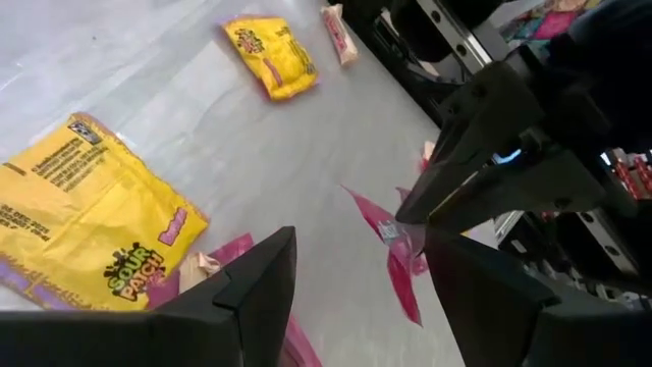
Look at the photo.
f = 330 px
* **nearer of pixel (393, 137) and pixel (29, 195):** pixel (29, 195)
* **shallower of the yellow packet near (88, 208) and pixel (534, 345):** pixel (534, 345)
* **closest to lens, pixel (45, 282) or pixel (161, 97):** pixel (45, 282)
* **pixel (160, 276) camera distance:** 0.153 m
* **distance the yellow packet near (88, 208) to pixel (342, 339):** 0.169 m
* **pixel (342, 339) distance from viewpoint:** 0.224 m
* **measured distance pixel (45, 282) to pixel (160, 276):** 0.041 m
